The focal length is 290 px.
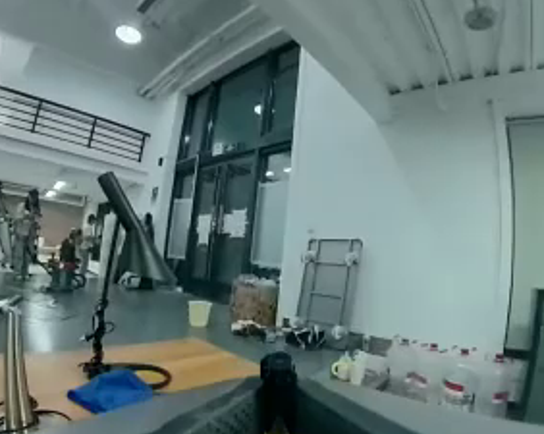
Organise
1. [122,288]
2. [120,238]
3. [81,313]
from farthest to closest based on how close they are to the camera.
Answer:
[122,288], [81,313], [120,238]

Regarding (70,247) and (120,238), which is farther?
(70,247)

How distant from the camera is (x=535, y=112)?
2.06 metres

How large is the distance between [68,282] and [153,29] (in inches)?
175.81

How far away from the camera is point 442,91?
2528 millimetres

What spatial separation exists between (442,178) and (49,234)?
6.34 m

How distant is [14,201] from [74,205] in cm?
116.5

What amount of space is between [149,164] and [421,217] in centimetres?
521.5

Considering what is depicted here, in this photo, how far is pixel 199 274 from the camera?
185.14 inches

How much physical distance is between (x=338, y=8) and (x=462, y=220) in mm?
2021

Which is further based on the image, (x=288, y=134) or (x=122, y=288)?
(x=122, y=288)

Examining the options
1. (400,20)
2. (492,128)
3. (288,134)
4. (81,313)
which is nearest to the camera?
(400,20)

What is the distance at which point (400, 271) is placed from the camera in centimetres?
258.7

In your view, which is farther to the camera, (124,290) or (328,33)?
(124,290)

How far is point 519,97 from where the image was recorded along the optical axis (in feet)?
6.94

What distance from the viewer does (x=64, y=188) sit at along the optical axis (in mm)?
5038

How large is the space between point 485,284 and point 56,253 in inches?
248.95

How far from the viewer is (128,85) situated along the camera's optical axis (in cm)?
561.3

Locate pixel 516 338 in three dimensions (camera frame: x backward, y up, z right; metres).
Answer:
(-1.910, -1.003, 2.084)

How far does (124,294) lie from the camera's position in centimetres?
416.7

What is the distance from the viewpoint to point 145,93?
227.77 inches

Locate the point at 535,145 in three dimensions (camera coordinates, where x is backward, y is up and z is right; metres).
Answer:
(-2.123, 0.706, 2.423)

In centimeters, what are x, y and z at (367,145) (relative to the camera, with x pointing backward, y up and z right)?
(-306.5, 79.0, 103.7)
